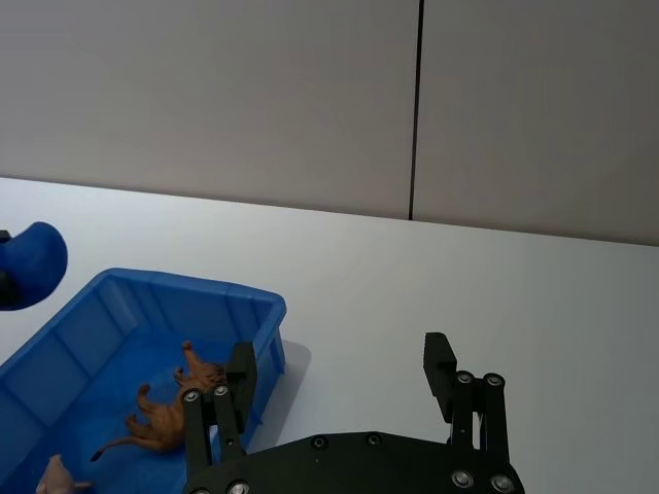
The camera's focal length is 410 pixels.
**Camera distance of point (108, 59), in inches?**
roughly 19.7 inches

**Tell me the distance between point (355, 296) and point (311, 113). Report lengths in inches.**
roughly 8.5 inches

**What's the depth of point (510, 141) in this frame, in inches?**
roughly 16.4 inches

